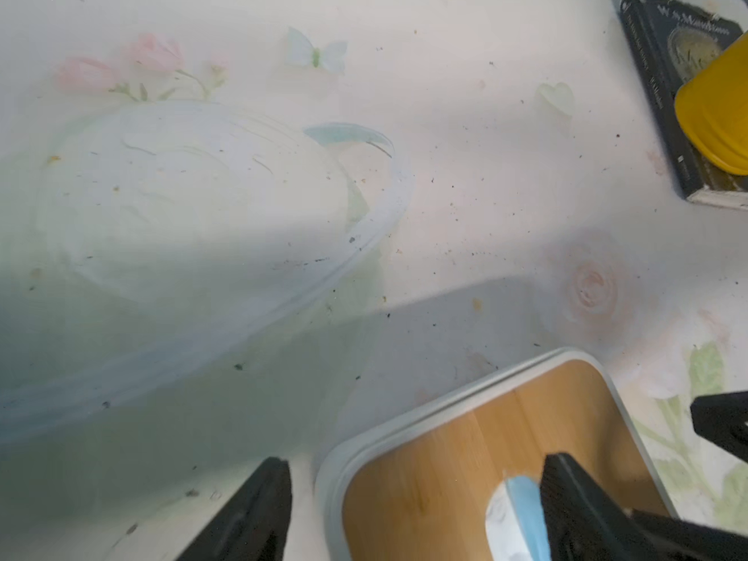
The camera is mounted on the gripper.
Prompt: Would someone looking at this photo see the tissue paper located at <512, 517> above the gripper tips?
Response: no

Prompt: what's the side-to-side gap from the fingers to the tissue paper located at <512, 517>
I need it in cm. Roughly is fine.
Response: right: 3 cm

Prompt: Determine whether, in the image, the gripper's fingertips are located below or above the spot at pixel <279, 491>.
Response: above

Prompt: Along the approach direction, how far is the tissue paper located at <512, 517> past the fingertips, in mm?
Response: 14 mm

